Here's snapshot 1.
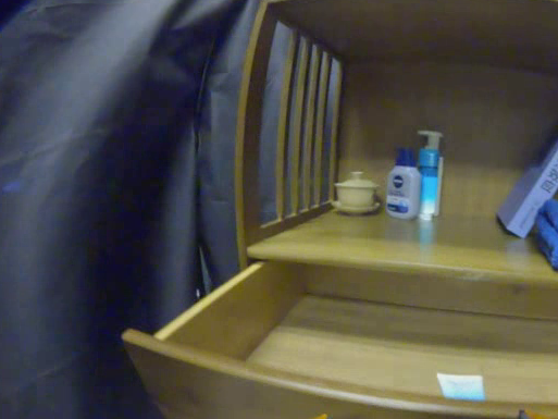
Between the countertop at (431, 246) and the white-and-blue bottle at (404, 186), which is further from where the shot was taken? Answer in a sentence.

Comparing how far the white-and-blue bottle at (404, 186) and the countertop at (431, 246) are from the camera, the farther is the white-and-blue bottle.

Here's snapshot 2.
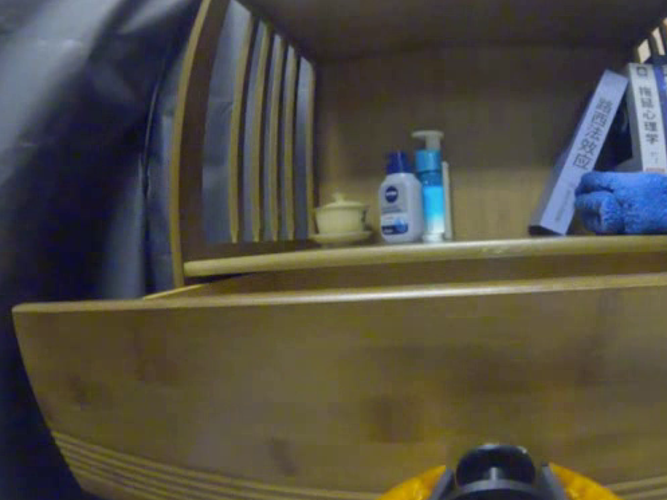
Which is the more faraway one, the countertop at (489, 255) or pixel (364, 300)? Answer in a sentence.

For the countertop at (489, 255) versus pixel (364, 300), the deeper object is the countertop at (489, 255).

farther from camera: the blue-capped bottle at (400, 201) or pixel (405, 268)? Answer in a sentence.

Depth comparison of the blue-capped bottle at (400, 201) and pixel (405, 268): the farther is the blue-capped bottle at (400, 201).

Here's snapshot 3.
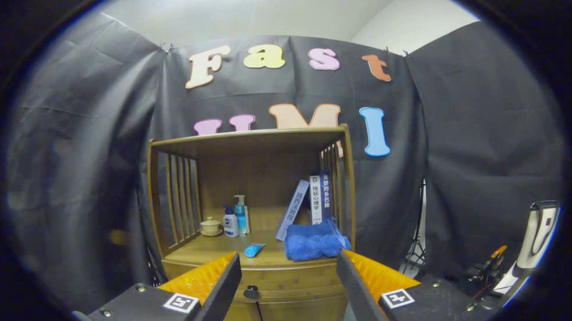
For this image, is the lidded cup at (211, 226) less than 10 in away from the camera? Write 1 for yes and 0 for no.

0

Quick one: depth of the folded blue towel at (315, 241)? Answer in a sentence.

Judging by eye, the folded blue towel at (315, 241) is 17.2 in from the camera.

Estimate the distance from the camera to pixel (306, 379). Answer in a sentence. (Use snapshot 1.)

Judging by eye, pixel (306, 379) is 7.4 in from the camera.

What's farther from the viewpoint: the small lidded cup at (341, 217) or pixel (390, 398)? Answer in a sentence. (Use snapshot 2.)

As for the small lidded cup at (341, 217) and pixel (390, 398), the farther away is the small lidded cup at (341, 217).

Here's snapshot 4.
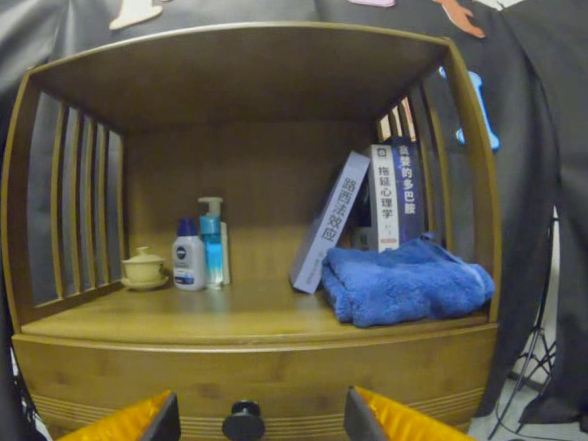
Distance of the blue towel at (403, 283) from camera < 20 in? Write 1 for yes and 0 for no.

1

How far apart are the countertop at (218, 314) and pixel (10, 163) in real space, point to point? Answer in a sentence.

The Euclidean distance from the countertop at (218, 314) to pixel (10, 163) measures 13.2 in.

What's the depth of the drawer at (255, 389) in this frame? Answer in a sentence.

The z-distance from the camera to the drawer at (255, 389) is 10.2 in.

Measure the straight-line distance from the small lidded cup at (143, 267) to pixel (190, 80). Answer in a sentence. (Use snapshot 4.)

The Euclidean distance from the small lidded cup at (143, 267) to pixel (190, 80) measures 14.3 in.

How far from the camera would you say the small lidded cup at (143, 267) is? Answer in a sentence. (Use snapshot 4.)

Looking through the camera, the small lidded cup at (143, 267) is about 20.3 in away.

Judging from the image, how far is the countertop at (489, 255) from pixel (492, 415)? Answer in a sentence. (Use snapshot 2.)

The actual distance between the countertop at (489, 255) and pixel (492, 415) is close to 7.0 in.

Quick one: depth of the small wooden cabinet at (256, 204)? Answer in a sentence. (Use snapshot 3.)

The depth at the small wooden cabinet at (256, 204) is 30.5 in.

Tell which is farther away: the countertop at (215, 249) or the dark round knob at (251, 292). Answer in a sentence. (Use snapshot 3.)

Between the countertop at (215, 249) and the dark round knob at (251, 292), the more distant from the lens is the countertop.

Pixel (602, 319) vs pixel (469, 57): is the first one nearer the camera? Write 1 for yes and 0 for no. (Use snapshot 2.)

1

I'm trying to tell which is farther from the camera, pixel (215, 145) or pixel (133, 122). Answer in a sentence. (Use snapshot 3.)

Of pixel (215, 145) and pixel (133, 122), the one farther from the camera is pixel (133, 122).

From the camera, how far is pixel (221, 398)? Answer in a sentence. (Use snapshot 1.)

Pixel (221, 398) lies at roughly 8.7 in from the camera.

